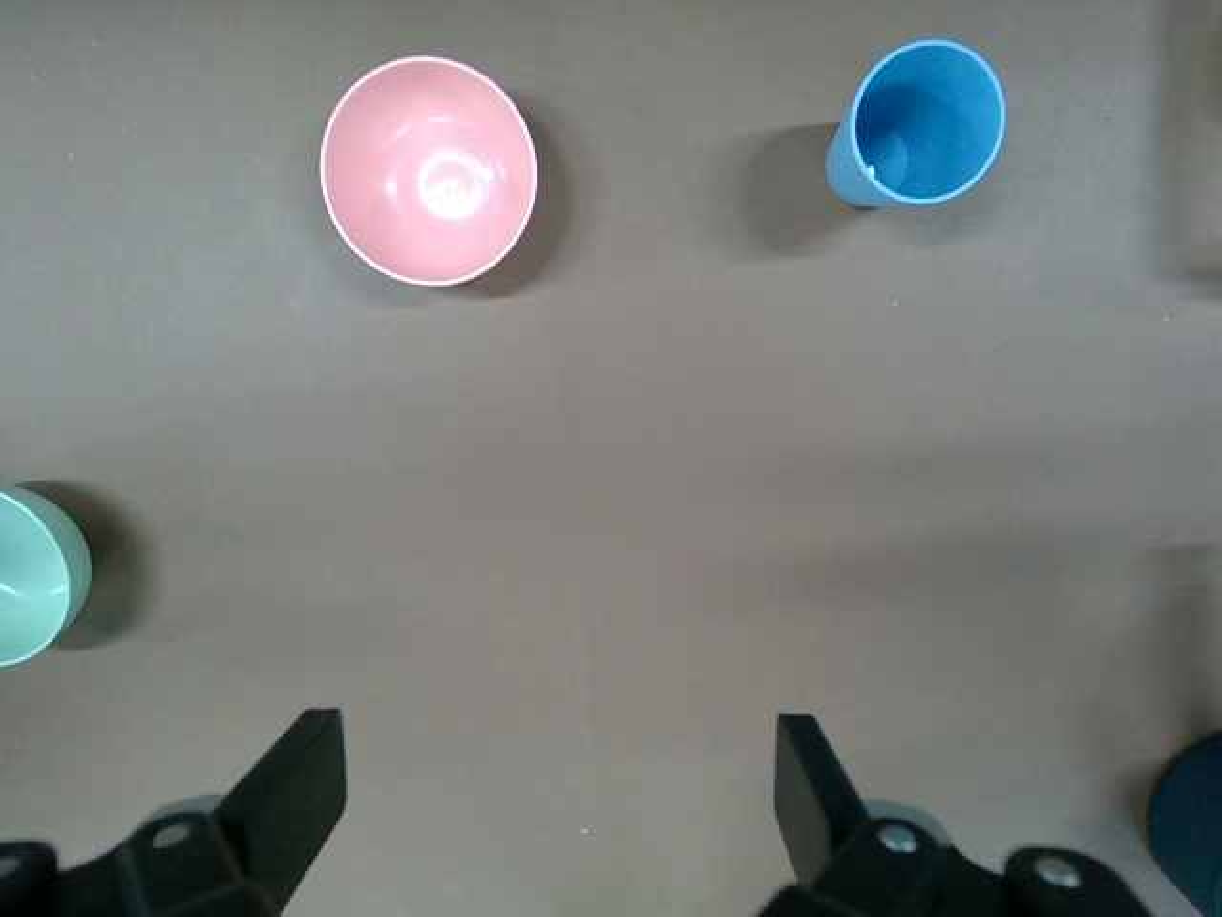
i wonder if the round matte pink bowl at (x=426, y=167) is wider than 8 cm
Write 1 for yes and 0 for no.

1

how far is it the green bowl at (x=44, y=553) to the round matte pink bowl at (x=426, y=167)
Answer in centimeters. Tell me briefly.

approx 40.6 cm

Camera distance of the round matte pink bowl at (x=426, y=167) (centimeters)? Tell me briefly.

Roughly 49.3 cm.

